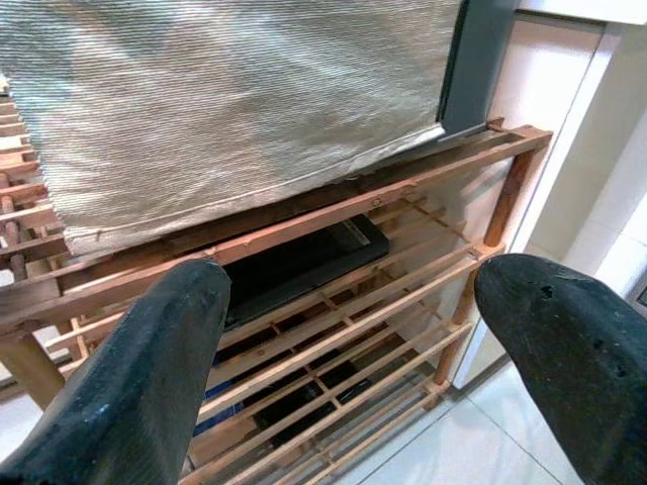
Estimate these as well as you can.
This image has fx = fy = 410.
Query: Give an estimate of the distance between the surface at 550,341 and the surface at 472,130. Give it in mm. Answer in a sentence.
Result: A string stretched from the surface at 550,341 to the surface at 472,130 would measure 416 mm.
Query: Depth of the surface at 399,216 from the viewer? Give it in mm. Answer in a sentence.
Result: In camera coordinates, the surface at 399,216 has a depth of 700 mm.
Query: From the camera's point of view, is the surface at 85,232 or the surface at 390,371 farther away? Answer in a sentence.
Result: Given the surface at 390,371 and the surface at 85,232, the farther one from the lens is the surface at 390,371.
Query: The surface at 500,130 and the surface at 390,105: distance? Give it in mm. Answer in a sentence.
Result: distance from the surface at 500,130 to the surface at 390,105 is roughly 259 mm
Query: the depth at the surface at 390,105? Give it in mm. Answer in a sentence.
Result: The camera is separated from the surface at 390,105 by 328 mm.
